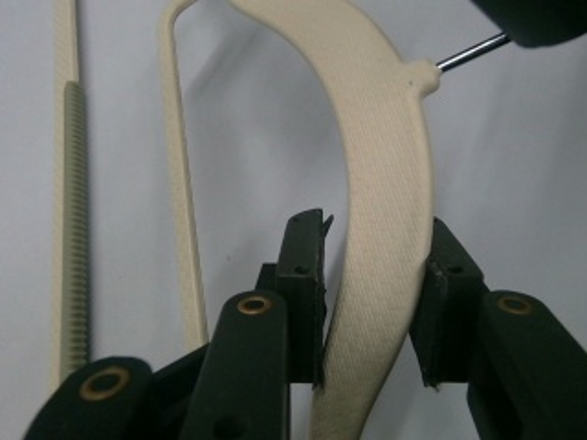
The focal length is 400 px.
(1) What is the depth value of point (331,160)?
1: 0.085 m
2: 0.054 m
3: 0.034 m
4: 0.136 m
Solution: 4
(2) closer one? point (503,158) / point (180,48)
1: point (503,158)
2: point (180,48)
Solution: 1
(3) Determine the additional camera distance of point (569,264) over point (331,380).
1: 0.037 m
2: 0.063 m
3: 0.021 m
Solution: 1
